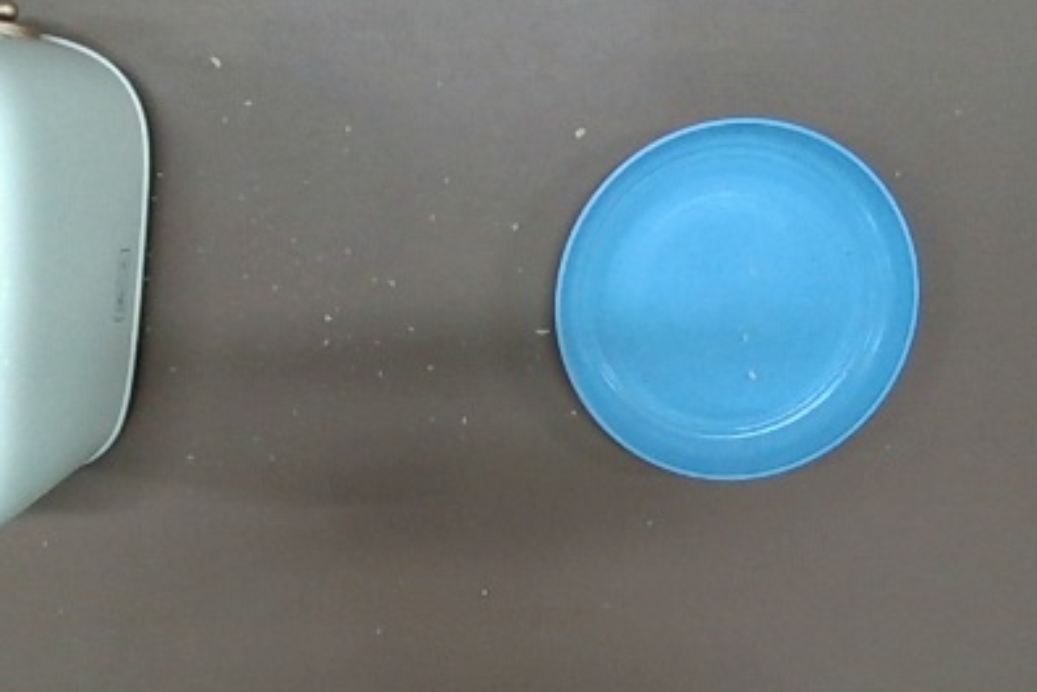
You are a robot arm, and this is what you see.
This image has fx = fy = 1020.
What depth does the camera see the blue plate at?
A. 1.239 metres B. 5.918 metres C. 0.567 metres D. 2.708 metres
C
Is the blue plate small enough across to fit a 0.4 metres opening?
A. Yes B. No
A
